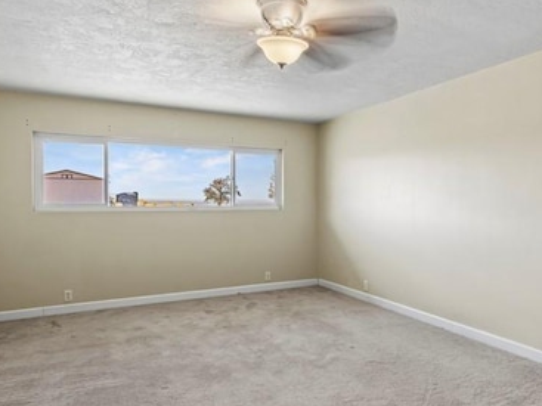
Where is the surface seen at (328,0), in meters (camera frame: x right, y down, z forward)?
(0.32, -1.09, 2.35)

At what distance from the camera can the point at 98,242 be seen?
4957mm

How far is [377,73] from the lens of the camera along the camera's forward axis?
3707mm

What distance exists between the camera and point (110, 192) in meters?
5.06

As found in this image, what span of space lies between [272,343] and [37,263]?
2.68 meters

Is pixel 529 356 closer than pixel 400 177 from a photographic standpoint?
Yes

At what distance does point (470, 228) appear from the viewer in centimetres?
377

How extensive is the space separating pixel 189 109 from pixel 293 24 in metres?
2.96

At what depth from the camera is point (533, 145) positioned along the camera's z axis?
10.6ft

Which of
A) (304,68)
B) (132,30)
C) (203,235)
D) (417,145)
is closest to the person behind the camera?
(132,30)

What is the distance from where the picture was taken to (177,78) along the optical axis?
3.95m

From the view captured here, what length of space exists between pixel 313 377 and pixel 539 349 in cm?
175

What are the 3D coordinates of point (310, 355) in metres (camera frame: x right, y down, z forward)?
(0.33, 1.21, 3.46)

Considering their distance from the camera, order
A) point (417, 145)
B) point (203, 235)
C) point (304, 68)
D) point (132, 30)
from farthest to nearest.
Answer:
point (203, 235) → point (417, 145) → point (304, 68) → point (132, 30)

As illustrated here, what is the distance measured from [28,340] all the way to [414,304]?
3.61m

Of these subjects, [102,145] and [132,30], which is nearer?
[132,30]

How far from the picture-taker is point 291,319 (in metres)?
4.45

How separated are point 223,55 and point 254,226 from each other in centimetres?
282

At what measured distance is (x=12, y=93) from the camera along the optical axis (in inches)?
179

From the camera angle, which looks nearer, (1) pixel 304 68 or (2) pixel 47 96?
(1) pixel 304 68

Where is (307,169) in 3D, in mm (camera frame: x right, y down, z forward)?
(530, -472, 6045)

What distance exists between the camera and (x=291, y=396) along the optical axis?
2747 millimetres

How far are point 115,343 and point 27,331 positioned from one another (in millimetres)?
994
